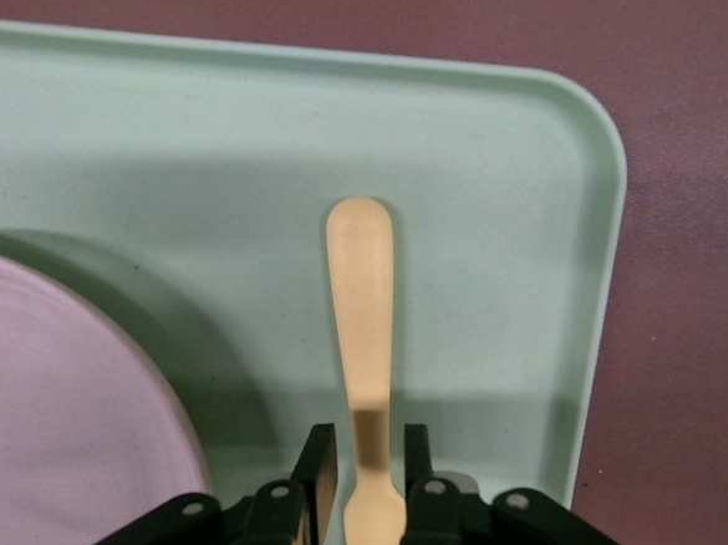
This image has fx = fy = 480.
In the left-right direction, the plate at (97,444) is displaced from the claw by 4.0 in to the left.
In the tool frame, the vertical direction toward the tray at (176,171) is up.
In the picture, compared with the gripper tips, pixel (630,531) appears lower.
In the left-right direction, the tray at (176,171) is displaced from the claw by 2.6 in to the left.
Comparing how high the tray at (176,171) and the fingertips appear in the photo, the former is higher.
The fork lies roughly 3.0 in from the fingertips.
